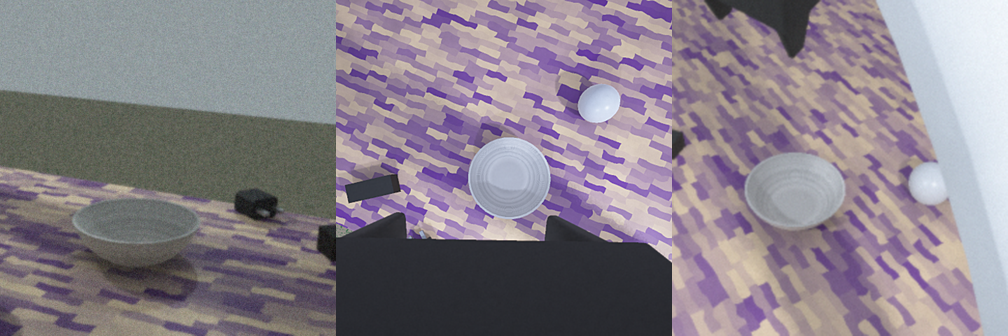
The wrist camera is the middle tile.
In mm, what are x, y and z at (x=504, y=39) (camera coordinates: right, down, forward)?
(-1, -220, 376)

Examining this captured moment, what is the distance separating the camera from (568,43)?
37.9 cm

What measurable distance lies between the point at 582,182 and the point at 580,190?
0.042 feet

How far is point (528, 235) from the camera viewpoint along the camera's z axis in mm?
373

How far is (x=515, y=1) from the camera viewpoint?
1.237 ft

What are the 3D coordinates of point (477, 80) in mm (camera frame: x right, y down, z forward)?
(-46, -152, 374)

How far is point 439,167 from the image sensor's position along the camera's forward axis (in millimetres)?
370

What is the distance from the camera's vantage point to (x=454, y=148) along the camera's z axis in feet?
1.218

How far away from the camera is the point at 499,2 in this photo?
14.81 inches

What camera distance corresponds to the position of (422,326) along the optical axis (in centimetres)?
3.9

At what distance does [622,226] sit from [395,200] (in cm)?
38.3

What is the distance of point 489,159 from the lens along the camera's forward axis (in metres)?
0.361

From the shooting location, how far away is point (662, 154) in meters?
0.381

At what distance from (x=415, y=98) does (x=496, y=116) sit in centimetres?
14.7

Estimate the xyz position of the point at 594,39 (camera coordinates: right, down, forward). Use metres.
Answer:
(0.148, -0.213, 0.380)
